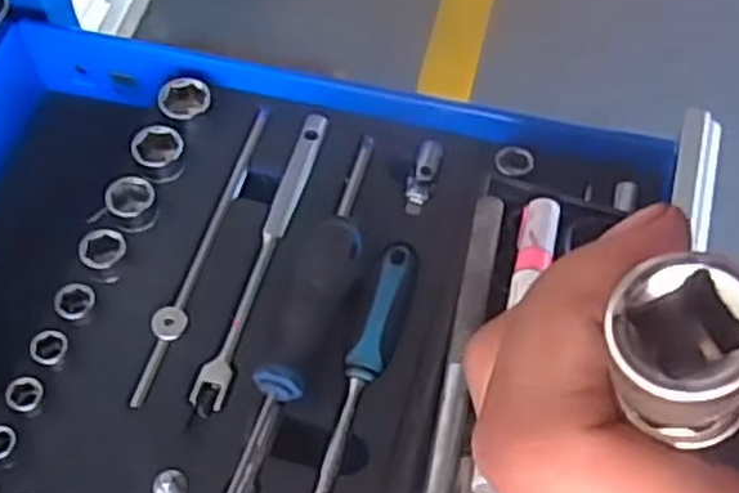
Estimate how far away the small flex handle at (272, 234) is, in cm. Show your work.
Edge pixels: (314, 113), (200, 416)
True size ≈ 17.0 cm
Size in pixels = √((314 - 200)² + (416 - 113)²) = 324 px
Focal length ≈ 870 px
Distance = focal length · true size / size in pixels = 870 · 17.0 / 324 = 45.6 cm
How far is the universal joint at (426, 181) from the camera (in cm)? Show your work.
Edge pixels: (434, 140), (410, 214)
True size ≈ 4.3 cm
Size in pixels = √((434 - 410)² + (214 - 140)²) = 78 px
Distance = focal length · true size / size in pixels = 870 · 4.3 / 78 = 48.0 cm
